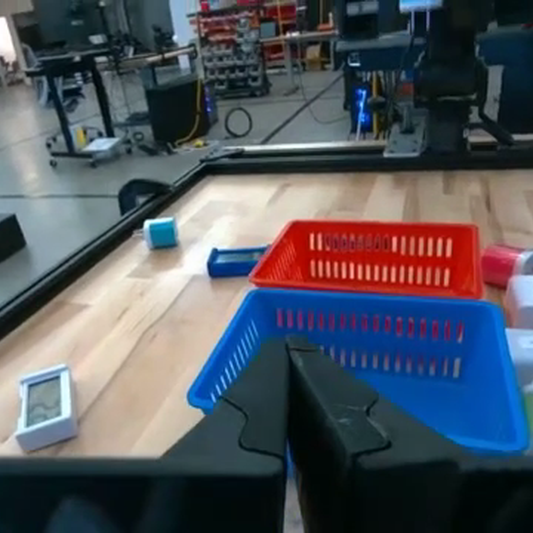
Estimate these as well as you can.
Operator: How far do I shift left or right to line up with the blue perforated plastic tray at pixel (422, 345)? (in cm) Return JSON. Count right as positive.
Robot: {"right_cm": 10.3}
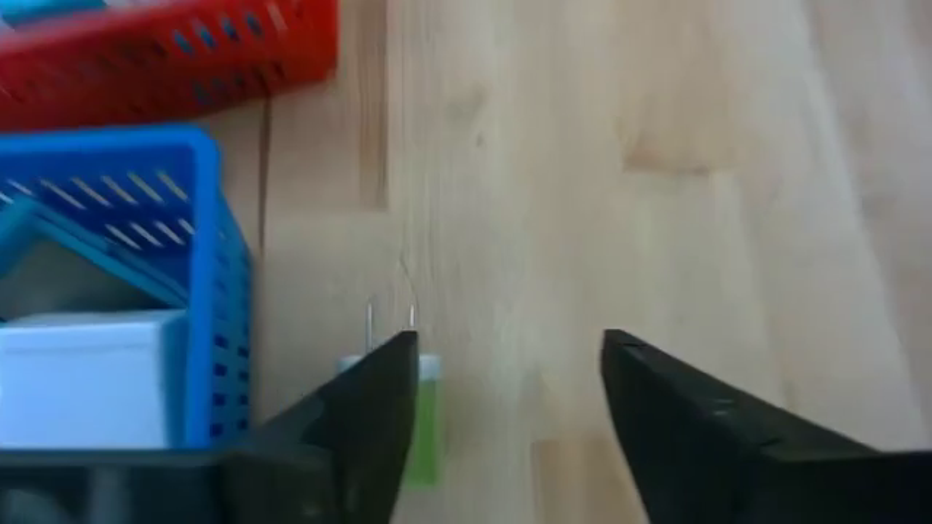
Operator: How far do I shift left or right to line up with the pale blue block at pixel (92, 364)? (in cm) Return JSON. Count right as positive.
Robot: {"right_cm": -8.9}
